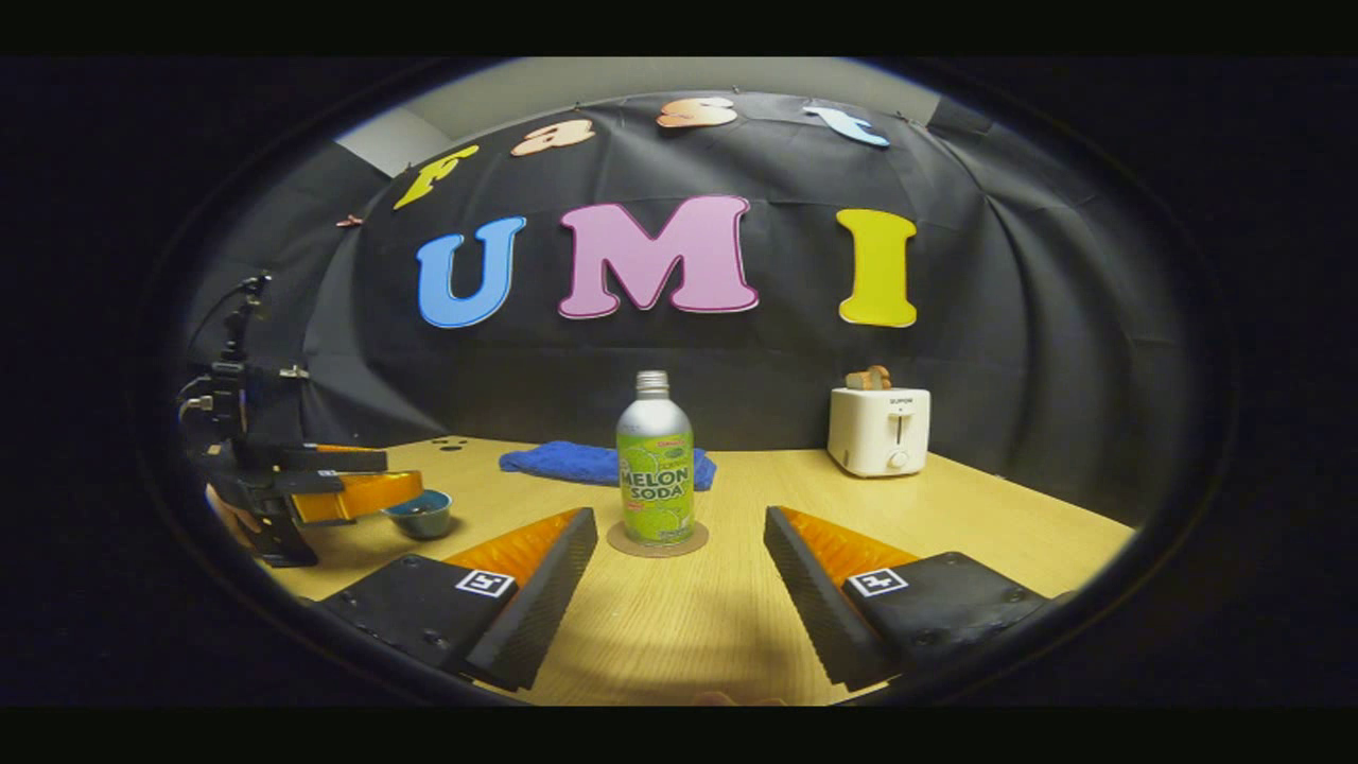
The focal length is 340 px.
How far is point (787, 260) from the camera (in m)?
0.580
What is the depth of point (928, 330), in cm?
56.4
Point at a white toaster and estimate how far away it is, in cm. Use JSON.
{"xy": [878, 417], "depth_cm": 46.1}
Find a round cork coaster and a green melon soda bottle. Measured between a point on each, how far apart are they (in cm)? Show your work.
Round cork coaster: pixel (695, 542), depth ~ 30.8 cm
Green melon soda bottle: pixel (653, 422), depth ~ 28.2 cm
Difference across the image ~ 14.7 cm
Depth difference = 30.8 - 28.2 = 2.6 cm
Distance = sqrt(difference across the image**2 + depth difference**2) = sqrt(14.7**2 + 2.6**2) = 14.9 cm
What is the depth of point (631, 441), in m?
0.283
